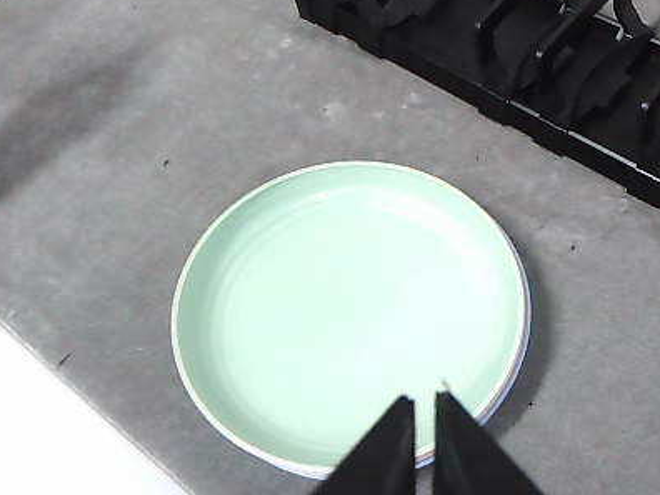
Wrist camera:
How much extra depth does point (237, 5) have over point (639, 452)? 0.256m
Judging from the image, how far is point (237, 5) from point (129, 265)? 0.252m
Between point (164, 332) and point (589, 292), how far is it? 0.269m
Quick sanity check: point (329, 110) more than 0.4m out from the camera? Yes
